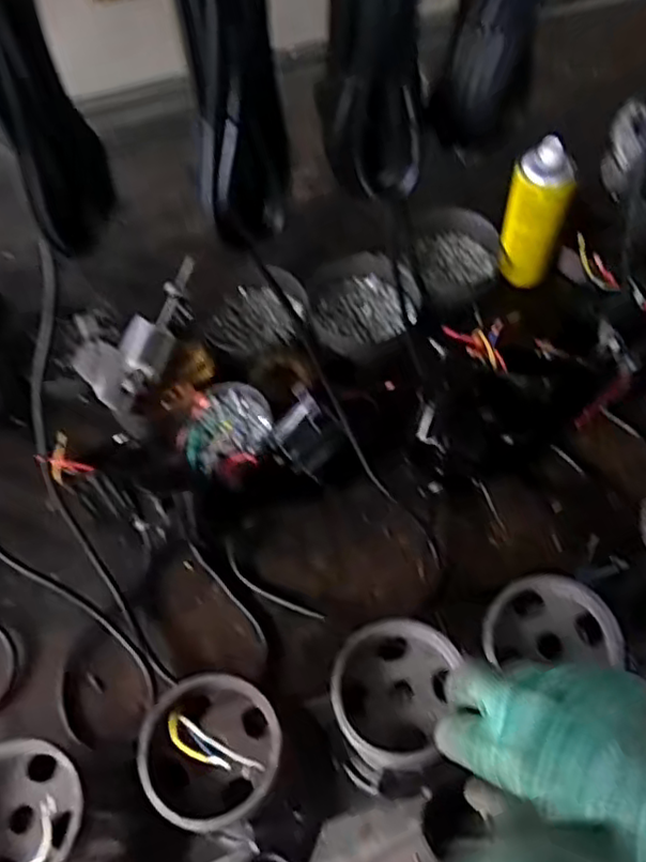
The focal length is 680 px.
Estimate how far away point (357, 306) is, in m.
0.818
